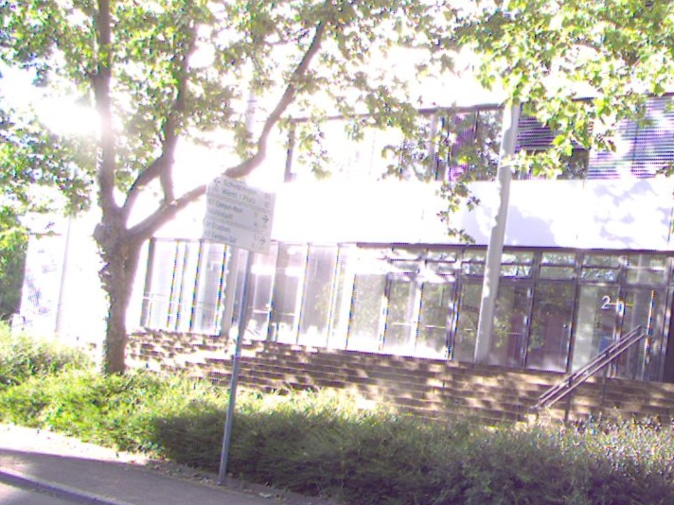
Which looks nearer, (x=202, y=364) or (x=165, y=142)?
(x=165, y=142)

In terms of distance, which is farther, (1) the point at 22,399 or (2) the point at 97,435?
(1) the point at 22,399

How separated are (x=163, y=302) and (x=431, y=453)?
25.9 m

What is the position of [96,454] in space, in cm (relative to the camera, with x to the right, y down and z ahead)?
(-326, 269, 1335)

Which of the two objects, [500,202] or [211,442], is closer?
[211,442]

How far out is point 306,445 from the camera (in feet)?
37.4

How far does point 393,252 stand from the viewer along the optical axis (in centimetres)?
2773

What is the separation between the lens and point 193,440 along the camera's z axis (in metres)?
12.4

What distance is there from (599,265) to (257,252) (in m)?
14.4

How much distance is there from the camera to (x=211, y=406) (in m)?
13.1

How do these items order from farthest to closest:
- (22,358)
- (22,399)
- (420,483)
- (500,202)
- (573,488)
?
1. (500,202)
2. (22,358)
3. (22,399)
4. (420,483)
5. (573,488)

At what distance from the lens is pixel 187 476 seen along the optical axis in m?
12.1

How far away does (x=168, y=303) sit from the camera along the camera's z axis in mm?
33882

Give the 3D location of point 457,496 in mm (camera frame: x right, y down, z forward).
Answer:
(1227, 2409, 9396)

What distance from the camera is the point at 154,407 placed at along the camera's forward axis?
536 inches

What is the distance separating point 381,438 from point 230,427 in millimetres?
1889

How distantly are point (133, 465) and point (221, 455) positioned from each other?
4.87ft

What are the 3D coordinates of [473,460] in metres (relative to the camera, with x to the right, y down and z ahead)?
(1.40, 2.05, 9.44)

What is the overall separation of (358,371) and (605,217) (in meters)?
7.40

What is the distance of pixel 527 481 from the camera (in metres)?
8.99

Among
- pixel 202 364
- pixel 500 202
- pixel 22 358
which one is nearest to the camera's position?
pixel 22 358

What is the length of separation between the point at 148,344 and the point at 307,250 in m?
11.4

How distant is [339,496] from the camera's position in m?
10.5
